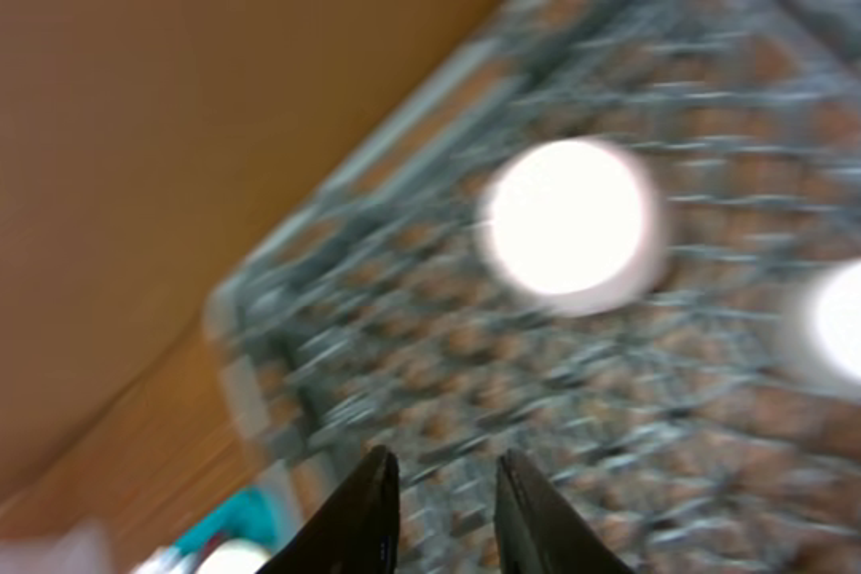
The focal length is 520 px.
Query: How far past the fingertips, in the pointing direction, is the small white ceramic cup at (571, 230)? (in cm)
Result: ~22.6 cm
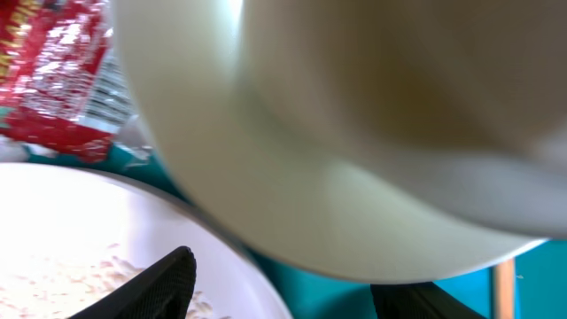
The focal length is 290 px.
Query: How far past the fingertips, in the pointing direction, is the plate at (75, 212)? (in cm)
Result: ~2.0 cm
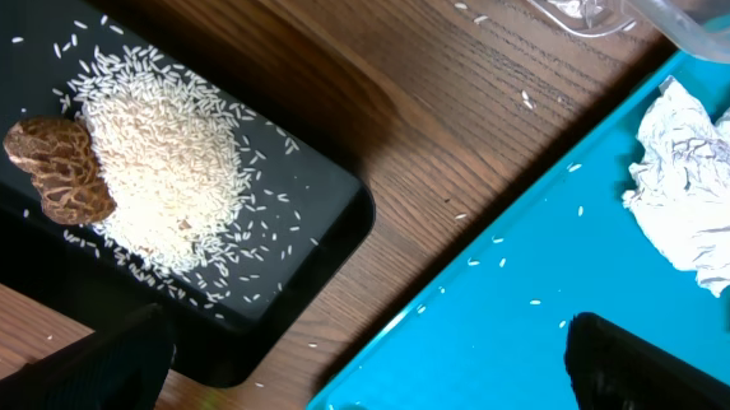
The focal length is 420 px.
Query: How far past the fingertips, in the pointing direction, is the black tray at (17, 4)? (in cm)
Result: ~16.2 cm
